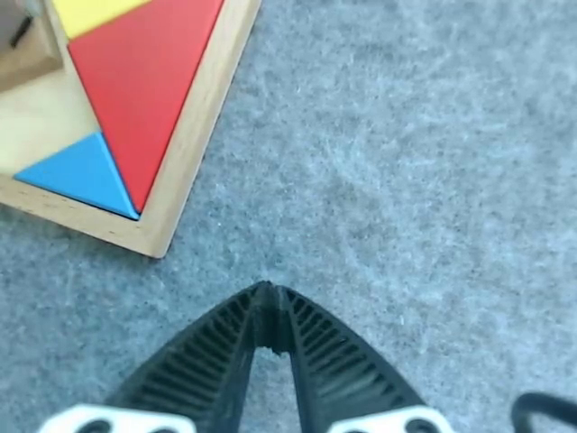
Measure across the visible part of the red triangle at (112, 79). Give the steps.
True size ≈ 4.1 cm
Endpoints: (75, 65), (181, 106)
Size in the image = √((181 - 75)² + (106 - 65)²) = 114 px
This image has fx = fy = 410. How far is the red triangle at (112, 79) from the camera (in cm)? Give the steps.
Distance = focal length · true size / size in the image = 410 · 4.1 / 114 = 14.7 cm
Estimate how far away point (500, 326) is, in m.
0.130
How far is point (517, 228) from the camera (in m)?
0.134
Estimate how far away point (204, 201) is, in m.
0.142
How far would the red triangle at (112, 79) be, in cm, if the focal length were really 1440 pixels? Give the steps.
Distance = focal length · true size / size in the image = 1440 · 4.1 / 114 = 51.8 cm
